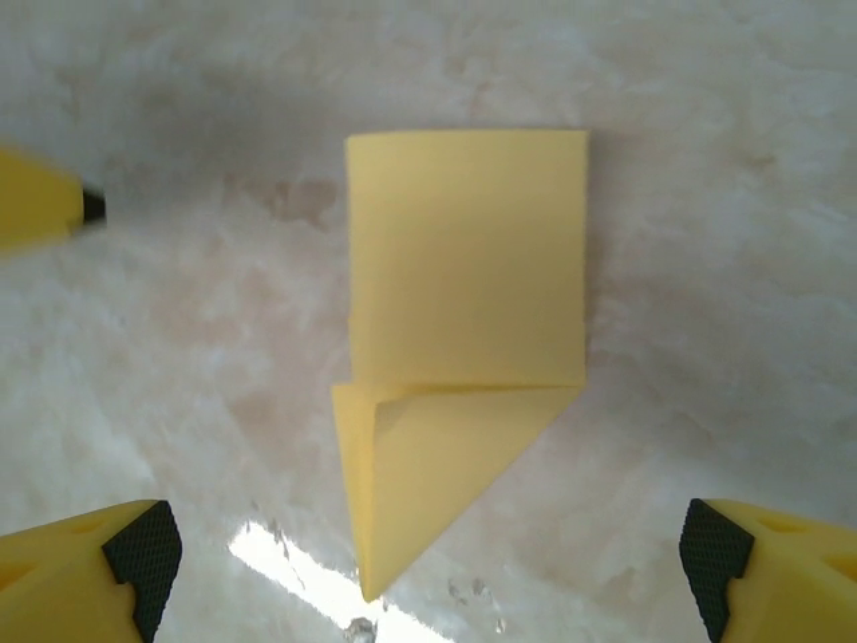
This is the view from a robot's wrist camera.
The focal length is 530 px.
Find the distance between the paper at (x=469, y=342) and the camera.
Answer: 21.8 centimeters
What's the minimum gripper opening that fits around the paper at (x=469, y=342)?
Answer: 9.8 centimeters
